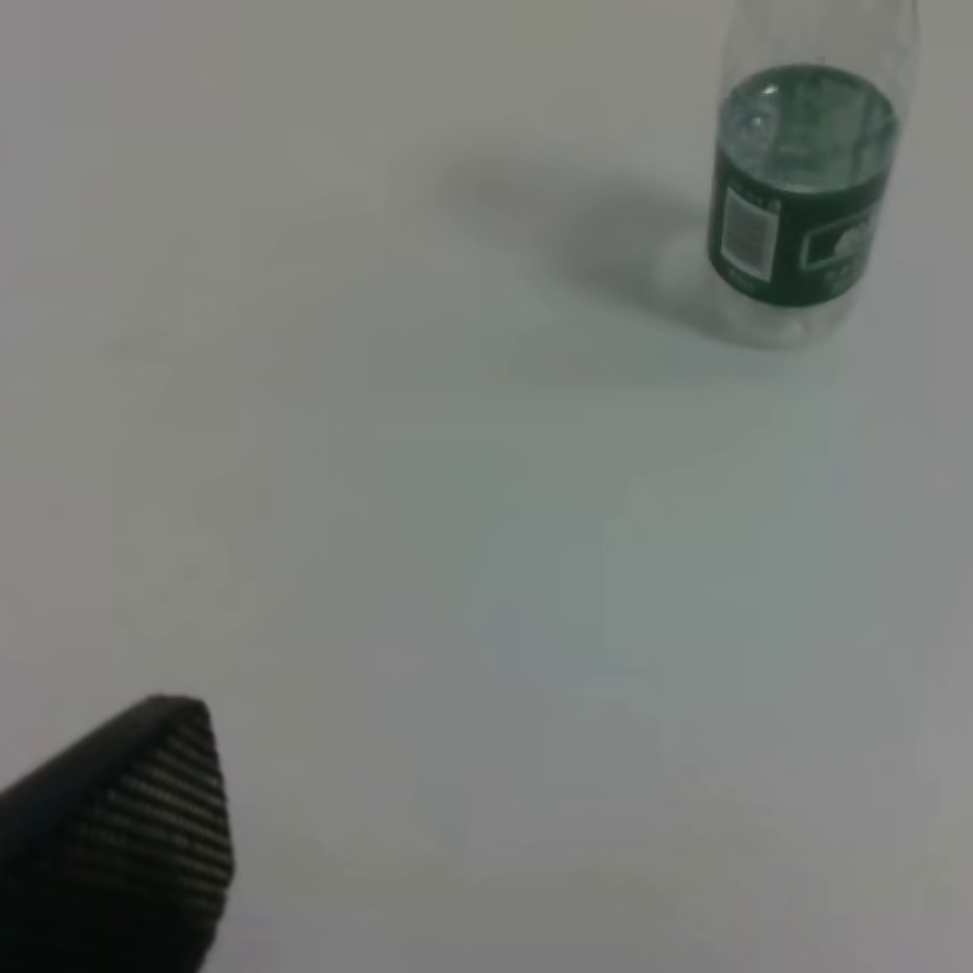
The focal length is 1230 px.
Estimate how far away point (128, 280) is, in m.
0.41
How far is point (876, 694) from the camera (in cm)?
33.3
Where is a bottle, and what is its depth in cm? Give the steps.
Pixel: (817, 76)
Edges: (716, 162), (886, 177)
Apparent size = √((886 - 716)² + (177 - 162)²) = 171 px
Physical size ≈ 4.8 cm
Distance = focal length × physical size / apparent size = 1230 × 4.8 / 171 = 34.5 cm
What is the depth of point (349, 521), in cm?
36.0
